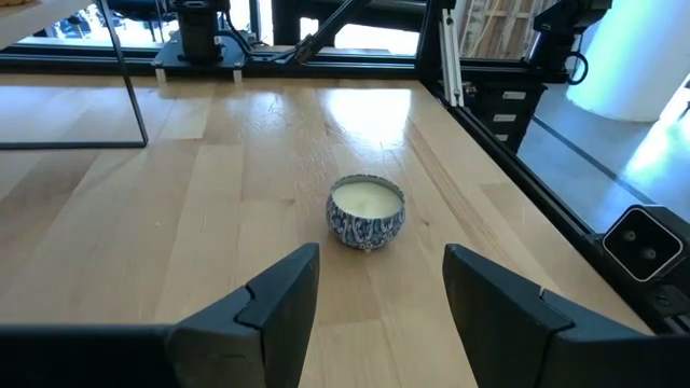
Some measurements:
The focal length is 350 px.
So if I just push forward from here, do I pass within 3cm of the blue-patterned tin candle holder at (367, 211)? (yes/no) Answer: No.
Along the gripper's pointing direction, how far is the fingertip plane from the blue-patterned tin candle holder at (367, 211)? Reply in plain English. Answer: For the fingertips to be even with the blue-patterned tin candle holder at (367, 211), the arm must advance 14.9cm.
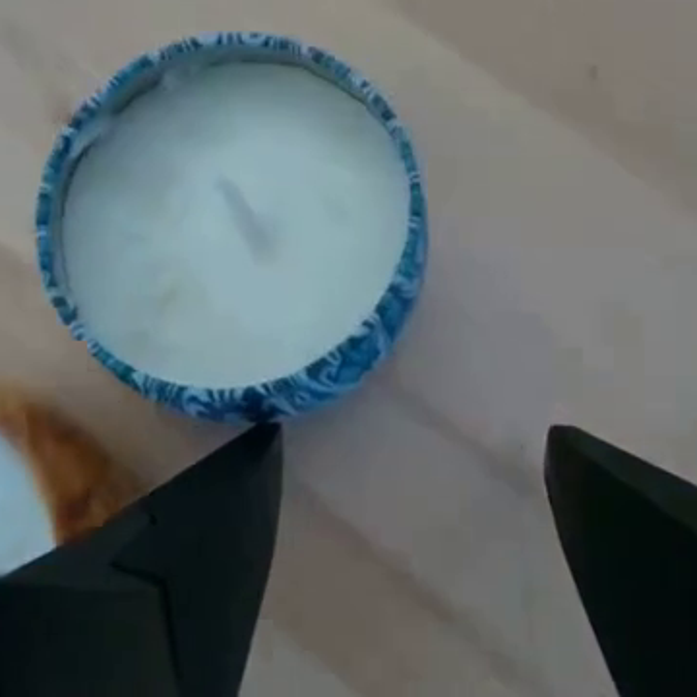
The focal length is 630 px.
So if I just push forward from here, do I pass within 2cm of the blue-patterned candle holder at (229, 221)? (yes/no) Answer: No.
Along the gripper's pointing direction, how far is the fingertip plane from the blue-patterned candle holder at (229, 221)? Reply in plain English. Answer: For the fingertips to be even with the blue-patterned candle holder at (229, 221), the arm must advance 0.7cm.
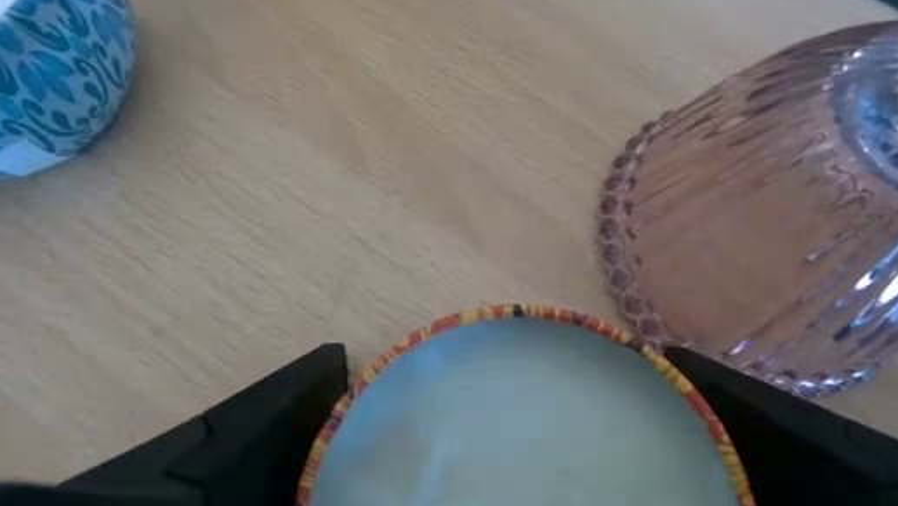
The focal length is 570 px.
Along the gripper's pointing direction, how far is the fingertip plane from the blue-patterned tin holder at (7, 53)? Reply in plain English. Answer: For the fingertips to be even with the blue-patterned tin holder at (7, 53), the arm must advance 0.6cm.
